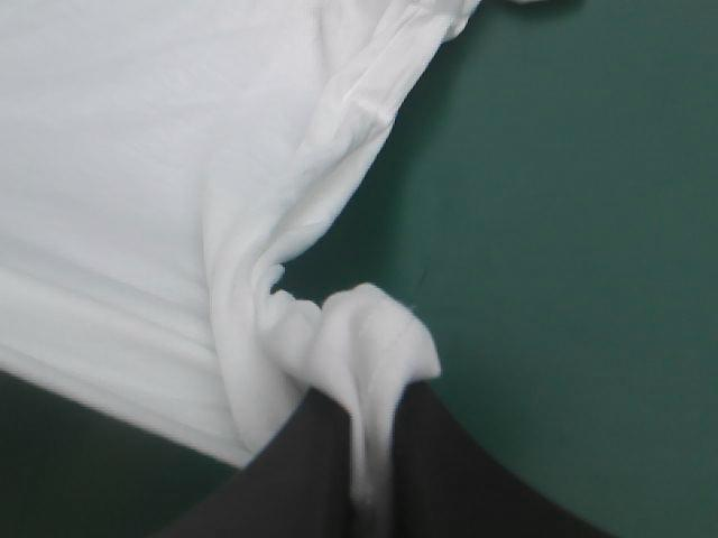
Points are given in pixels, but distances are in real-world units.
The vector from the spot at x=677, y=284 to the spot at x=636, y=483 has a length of 11 cm.
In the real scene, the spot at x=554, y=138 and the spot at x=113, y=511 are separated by 34 cm, point to point.
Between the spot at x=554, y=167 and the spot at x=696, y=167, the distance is 8 cm.
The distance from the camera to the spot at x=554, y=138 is 34 cm.
